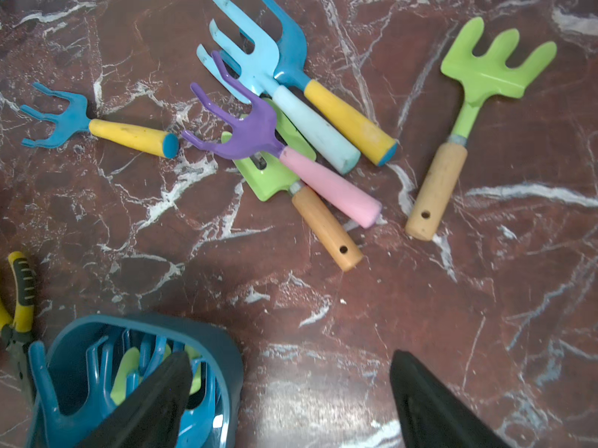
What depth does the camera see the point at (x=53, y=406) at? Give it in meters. Approx. 0.191 m.
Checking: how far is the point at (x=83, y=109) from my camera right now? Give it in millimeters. Approx. 283 mm.
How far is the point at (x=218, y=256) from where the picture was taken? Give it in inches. Approx. 10.2 in.
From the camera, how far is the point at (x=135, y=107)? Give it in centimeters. Approx. 28.9 cm.
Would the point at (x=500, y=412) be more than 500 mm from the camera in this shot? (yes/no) No.
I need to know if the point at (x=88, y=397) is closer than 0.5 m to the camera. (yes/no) Yes.
